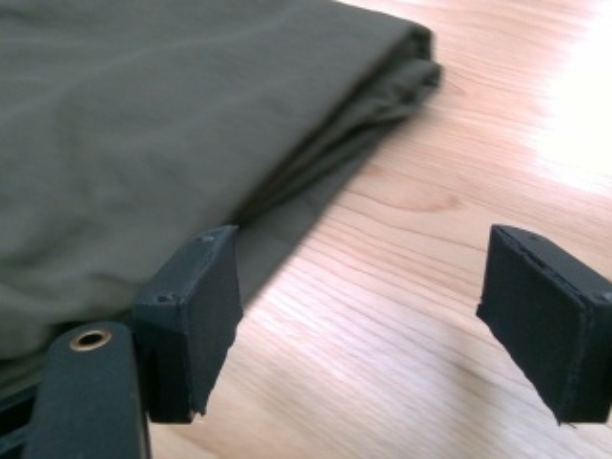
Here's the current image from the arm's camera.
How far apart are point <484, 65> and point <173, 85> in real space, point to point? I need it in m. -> 0.142 m
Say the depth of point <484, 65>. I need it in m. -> 0.193 m
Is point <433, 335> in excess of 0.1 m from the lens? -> yes
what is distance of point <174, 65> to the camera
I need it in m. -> 0.176 m
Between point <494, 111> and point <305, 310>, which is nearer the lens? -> point <305, 310>
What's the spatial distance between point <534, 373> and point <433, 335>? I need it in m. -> 0.054 m
